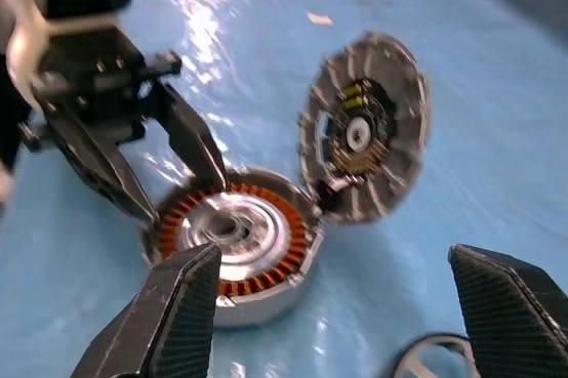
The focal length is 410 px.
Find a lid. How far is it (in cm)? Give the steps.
Location: (364, 120)
Opposite edges: (363, 38), (363, 221)
Span in the image = 221 − 38 = 183 px
Actual span ≈ 8.9 cm
Depth = focal length × actual span / span in the image = 410 × 8.9 / 183 = 19.9 cm
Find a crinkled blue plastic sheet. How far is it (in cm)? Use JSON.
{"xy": [522, 181], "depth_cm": 30.9}
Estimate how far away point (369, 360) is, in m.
0.204
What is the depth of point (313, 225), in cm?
22.1
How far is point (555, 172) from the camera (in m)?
0.320
